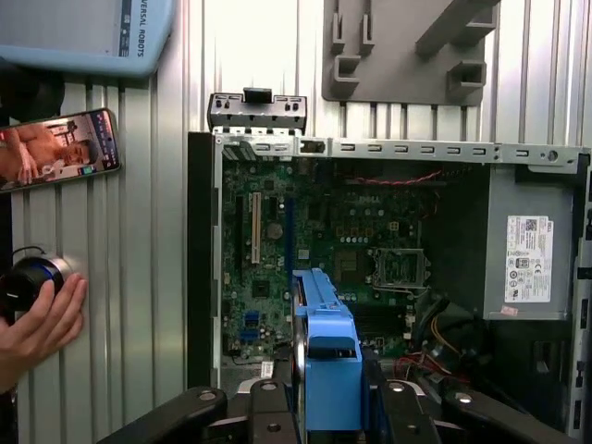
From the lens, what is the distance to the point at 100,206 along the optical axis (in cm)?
45.7

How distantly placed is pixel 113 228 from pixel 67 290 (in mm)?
90

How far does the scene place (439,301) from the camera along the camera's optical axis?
1.491 ft

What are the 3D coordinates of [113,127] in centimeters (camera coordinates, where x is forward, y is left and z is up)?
(44.2, 22.2, 12.1)

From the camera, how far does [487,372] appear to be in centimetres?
46.8

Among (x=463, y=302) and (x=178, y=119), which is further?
(x=178, y=119)

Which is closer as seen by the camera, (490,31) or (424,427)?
(424,427)

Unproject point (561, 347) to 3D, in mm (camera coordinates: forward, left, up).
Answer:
(327, -241, -109)

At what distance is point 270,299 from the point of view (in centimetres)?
45.6

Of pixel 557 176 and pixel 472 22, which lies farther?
pixel 472 22

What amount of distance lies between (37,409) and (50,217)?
0.247 meters

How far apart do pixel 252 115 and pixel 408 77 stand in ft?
0.792

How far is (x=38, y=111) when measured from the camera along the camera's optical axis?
1.456ft

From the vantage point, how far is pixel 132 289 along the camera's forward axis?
0.464 meters

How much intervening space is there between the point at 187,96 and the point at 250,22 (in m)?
0.121

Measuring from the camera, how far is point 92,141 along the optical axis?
441 millimetres

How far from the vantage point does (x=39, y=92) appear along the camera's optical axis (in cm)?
44.2
